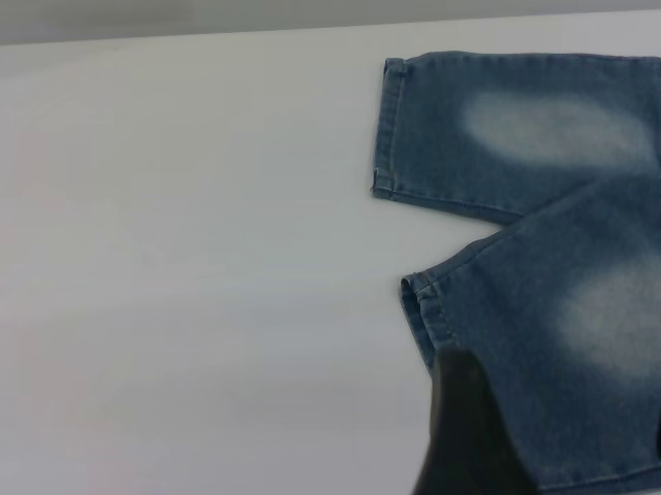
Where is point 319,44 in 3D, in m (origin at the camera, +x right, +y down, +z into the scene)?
(-0.019, -0.226, 0.683)

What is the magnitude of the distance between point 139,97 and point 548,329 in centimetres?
44.6

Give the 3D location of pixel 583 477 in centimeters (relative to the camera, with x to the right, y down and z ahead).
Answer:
(15.6, 14.2, 40.5)

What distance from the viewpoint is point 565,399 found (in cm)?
43.8

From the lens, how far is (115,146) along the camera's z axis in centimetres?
59.8

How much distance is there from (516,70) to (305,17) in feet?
0.83

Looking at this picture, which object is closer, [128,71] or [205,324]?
[205,324]

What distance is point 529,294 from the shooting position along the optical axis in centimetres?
48.7

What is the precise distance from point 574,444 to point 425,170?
0.26m

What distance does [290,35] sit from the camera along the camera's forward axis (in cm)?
69.3

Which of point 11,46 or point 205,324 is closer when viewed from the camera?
point 205,324

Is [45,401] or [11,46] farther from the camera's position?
[11,46]

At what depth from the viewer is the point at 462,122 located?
601mm

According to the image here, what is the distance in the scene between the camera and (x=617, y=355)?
0.45m

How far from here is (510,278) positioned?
1.627ft

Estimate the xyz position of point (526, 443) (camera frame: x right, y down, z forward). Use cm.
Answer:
(12.5, 12.6, 42.3)

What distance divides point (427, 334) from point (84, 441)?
0.25m

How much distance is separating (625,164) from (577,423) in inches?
9.91

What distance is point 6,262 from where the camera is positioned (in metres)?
0.52

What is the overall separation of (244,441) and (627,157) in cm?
40.8

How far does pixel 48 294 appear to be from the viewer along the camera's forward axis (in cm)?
50.2
